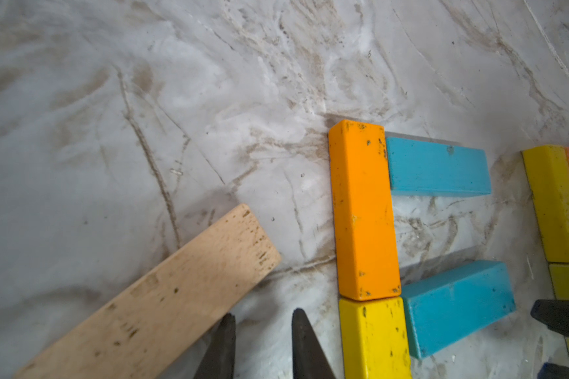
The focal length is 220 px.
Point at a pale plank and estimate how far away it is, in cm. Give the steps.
Location: (156, 301)
Edge pixels: (125, 289), (176, 358)
Apparent span = √((176 − 125)² + (358 − 289)²) = 86 px
Physical span ≈ 2.9 cm
Distance from the camera = focal length × physical span / apparent span = 220 × 2.9 / 86 = 7.4 cm
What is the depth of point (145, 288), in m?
0.078
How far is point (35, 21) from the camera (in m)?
0.091
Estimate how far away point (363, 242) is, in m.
0.111
